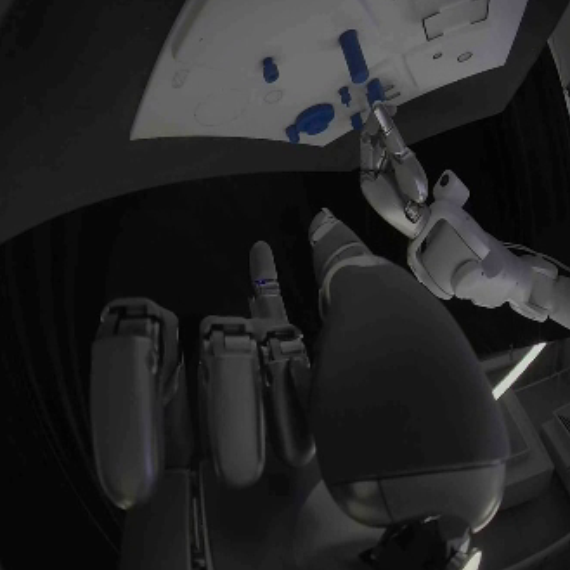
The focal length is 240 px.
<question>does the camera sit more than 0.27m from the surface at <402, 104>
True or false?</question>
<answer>true</answer>
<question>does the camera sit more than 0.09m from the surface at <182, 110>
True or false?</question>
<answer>true</answer>
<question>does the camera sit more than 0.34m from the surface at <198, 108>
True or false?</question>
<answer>false</answer>
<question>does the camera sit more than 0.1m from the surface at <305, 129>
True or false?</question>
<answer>true</answer>
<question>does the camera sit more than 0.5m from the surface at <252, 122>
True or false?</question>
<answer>false</answer>
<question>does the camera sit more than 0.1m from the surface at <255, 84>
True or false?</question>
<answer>true</answer>
